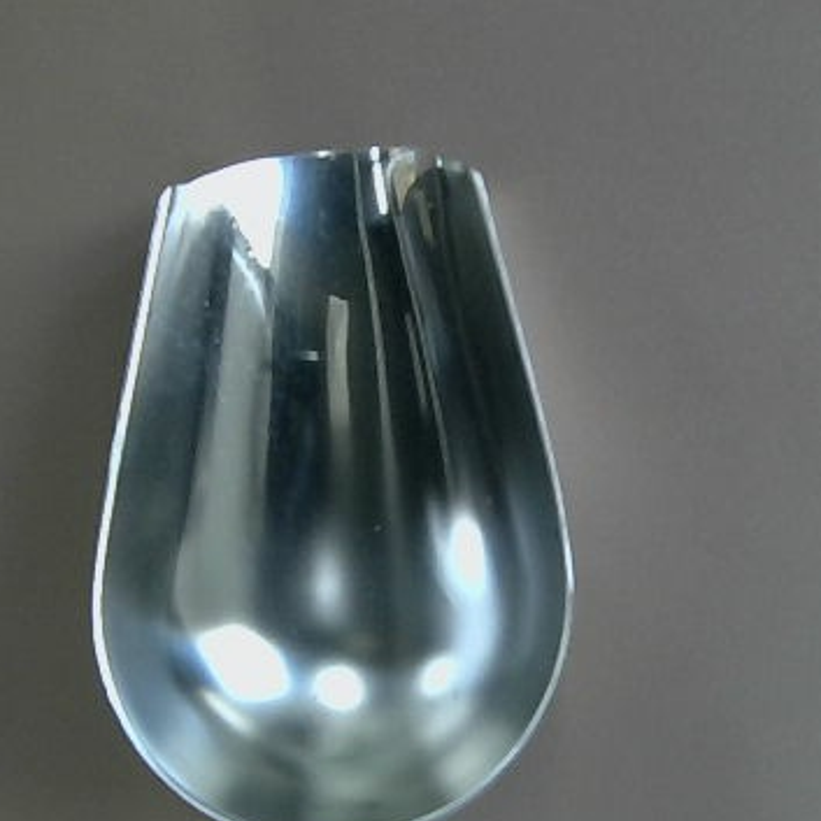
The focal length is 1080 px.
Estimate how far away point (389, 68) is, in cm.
24.5
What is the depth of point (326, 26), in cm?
24.6
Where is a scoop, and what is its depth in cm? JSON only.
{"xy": [401, 591], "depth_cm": 23.7}
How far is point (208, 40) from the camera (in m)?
0.25
